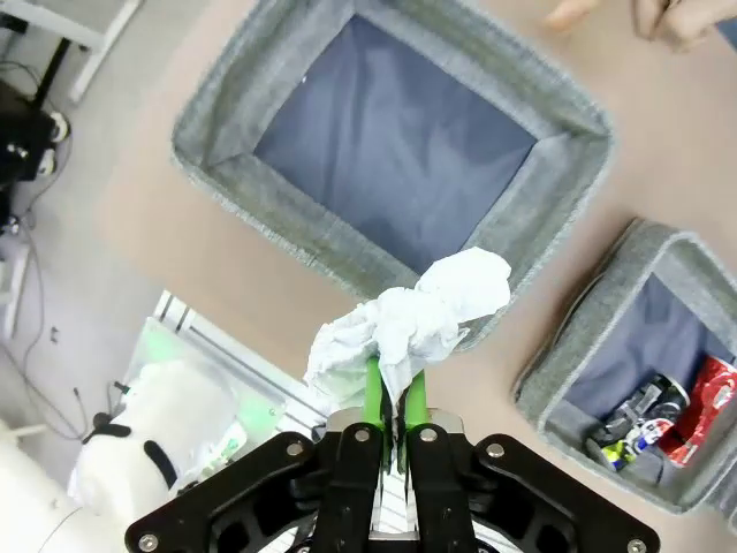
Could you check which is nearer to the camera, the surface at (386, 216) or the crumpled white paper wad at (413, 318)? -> crumpled white paper wad at (413, 318)
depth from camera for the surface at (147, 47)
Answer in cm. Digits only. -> 116.9
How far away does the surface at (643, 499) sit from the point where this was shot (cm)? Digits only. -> 32.4
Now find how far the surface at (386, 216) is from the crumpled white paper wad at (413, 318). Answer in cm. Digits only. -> 23.8
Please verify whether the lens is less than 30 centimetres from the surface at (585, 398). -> nope
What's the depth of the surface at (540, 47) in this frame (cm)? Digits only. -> 32.7
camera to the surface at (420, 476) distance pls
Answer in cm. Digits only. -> 9.0
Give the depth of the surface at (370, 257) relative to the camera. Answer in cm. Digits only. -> 36.3
